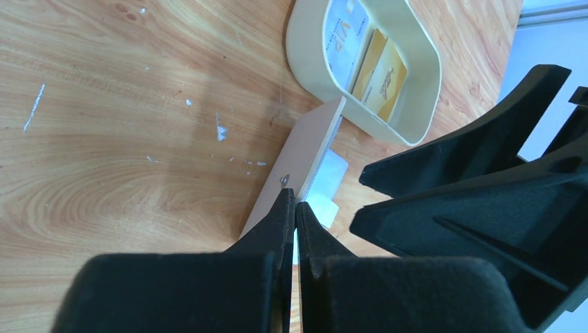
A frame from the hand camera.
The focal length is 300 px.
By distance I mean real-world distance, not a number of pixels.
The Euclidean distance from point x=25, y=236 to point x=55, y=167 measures 3.4 cm.
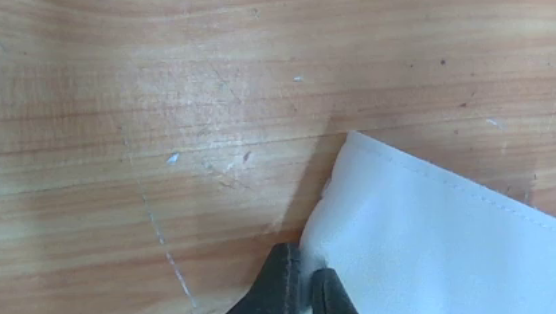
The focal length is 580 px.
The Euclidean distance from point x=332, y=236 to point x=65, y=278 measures 6.3 cm.
